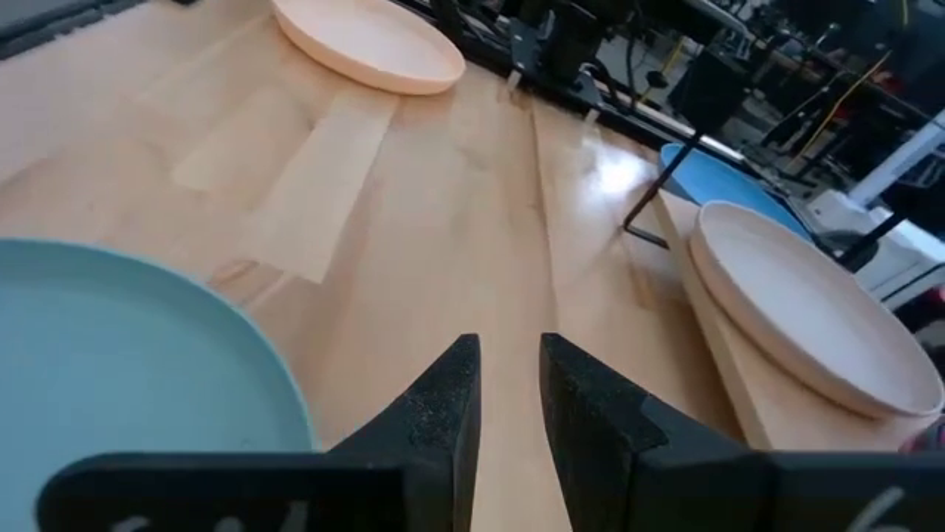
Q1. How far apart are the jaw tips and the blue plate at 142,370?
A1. 14.7 centimetres

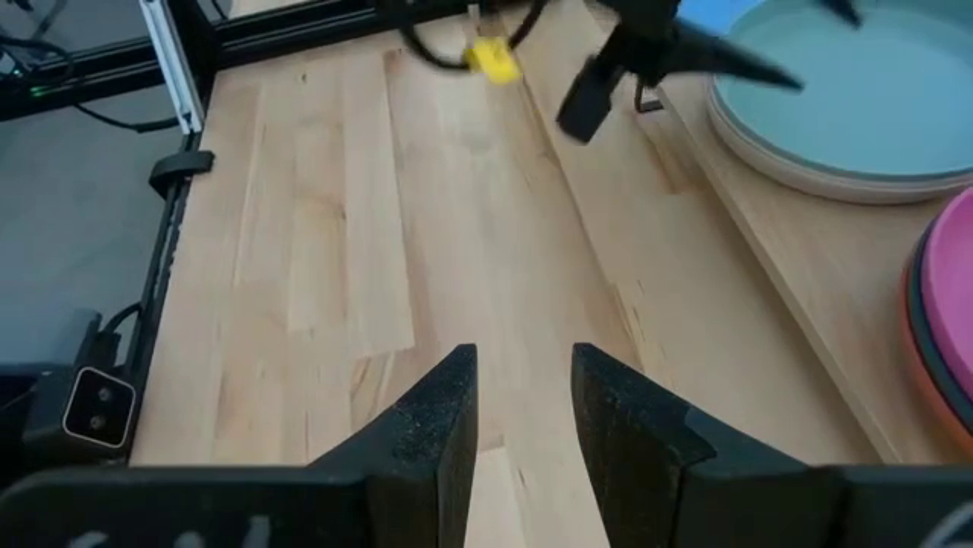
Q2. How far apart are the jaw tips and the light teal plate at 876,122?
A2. 31.5 centimetres

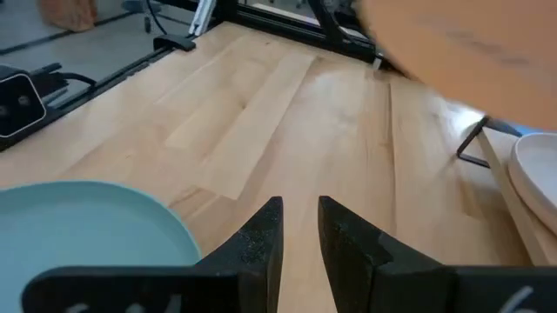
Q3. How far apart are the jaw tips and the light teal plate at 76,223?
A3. 17.7 centimetres

